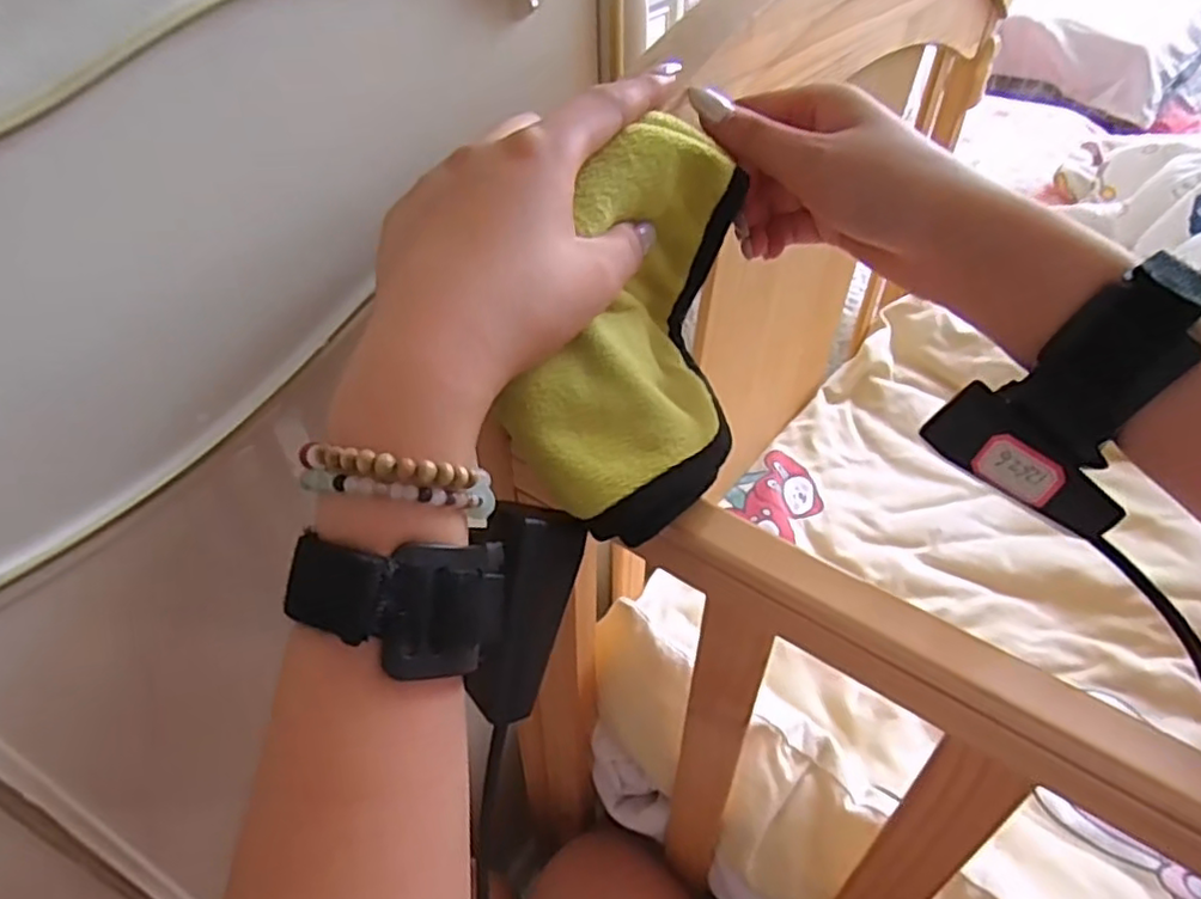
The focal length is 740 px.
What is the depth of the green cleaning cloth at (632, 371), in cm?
27.8
